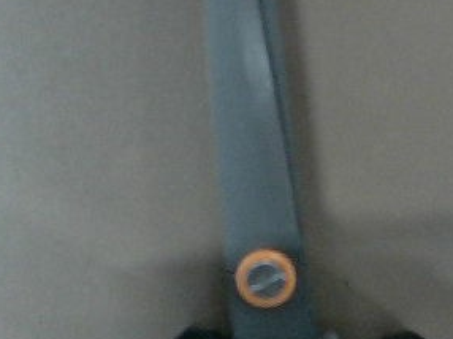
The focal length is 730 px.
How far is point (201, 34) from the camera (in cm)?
13.2
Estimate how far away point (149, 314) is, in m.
0.147
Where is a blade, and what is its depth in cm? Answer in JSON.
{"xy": [277, 338], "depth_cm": 13.7}
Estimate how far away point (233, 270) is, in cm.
13.8
